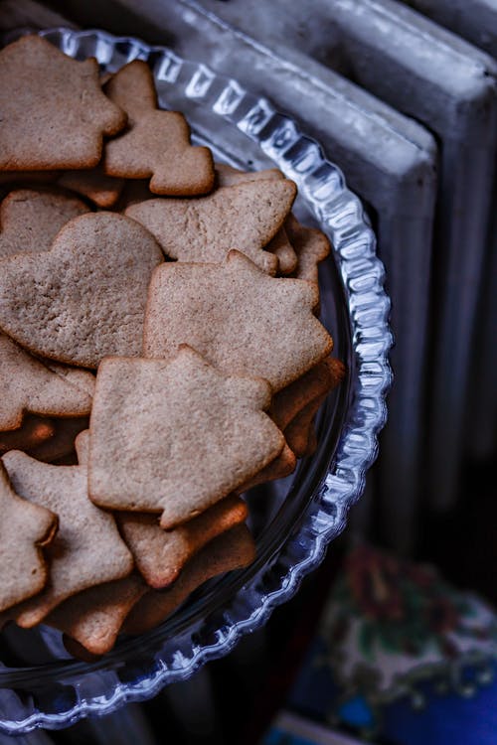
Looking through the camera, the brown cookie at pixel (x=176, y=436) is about five hundred seven millimetres away.
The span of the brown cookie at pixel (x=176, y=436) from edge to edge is sixty-two millimetres.
